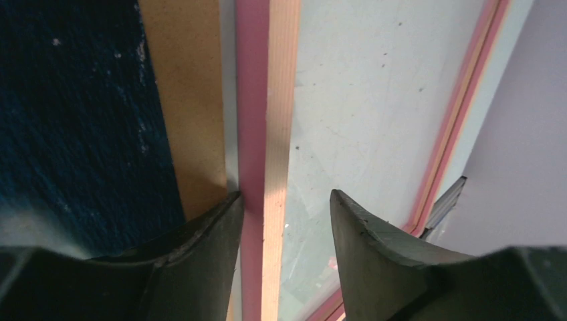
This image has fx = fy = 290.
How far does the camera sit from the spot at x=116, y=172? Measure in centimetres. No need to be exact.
around 10 centimetres

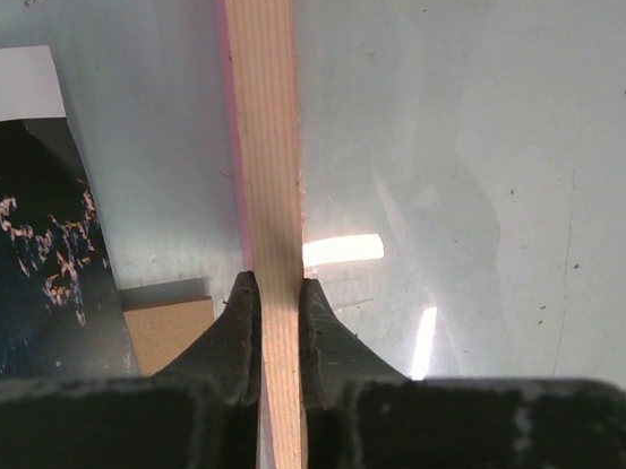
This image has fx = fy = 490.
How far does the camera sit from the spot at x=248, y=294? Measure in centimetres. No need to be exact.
around 12 centimetres

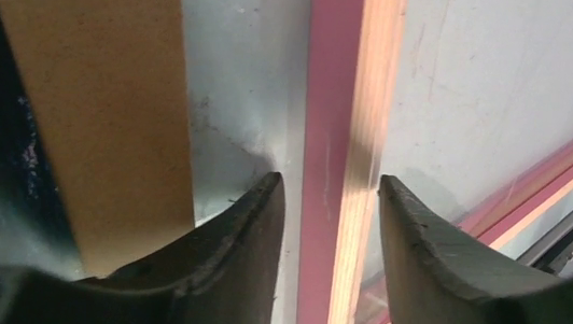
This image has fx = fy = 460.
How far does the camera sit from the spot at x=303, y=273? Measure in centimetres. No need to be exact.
around 19 centimetres

